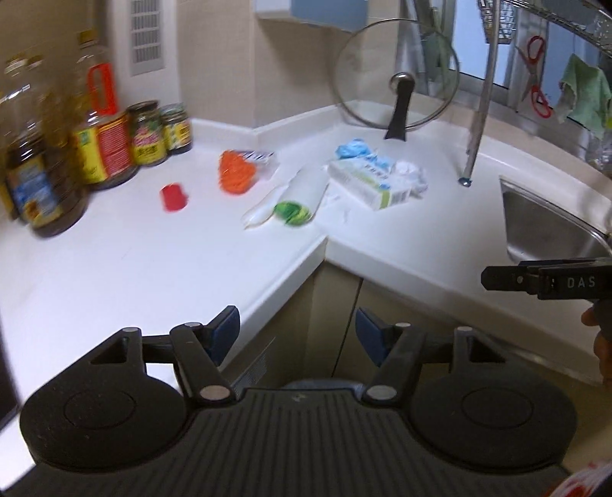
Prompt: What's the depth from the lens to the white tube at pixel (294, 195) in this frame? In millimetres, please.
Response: That's 353mm.

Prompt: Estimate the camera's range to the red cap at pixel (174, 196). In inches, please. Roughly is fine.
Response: Depth: 14in.

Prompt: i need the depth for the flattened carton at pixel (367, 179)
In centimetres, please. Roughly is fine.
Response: It's 40cm away.

